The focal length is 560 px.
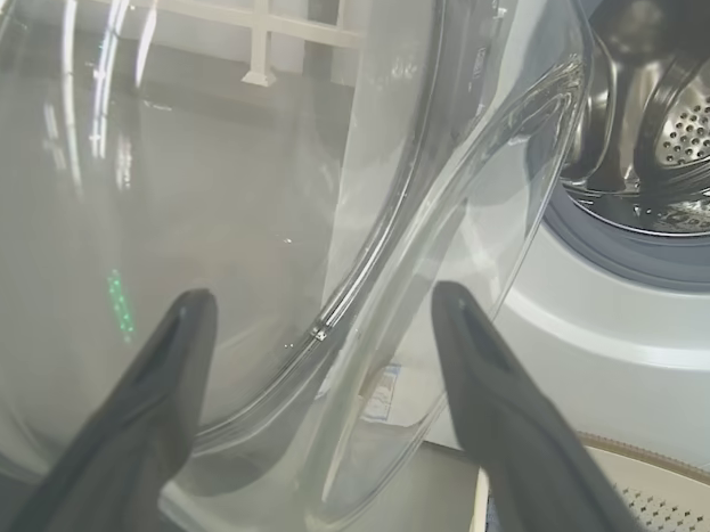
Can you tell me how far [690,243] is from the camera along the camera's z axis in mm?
514

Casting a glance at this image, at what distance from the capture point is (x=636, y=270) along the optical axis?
0.518 m

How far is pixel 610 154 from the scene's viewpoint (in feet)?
2.637

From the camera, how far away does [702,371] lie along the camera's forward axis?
0.541 metres

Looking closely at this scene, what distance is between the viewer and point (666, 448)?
0.605 metres

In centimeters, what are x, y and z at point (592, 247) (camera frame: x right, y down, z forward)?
(21.3, -1.6, 51.4)

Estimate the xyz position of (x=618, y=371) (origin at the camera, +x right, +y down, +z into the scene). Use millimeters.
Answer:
(255, 104, 560)

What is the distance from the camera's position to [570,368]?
22.39 inches

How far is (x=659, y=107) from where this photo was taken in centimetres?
75.2

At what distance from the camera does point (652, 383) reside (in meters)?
0.560

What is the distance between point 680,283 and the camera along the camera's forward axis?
20.35 inches

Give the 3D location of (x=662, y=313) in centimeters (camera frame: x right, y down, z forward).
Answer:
(28.7, 4.5, 53.6)

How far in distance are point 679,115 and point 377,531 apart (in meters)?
0.651
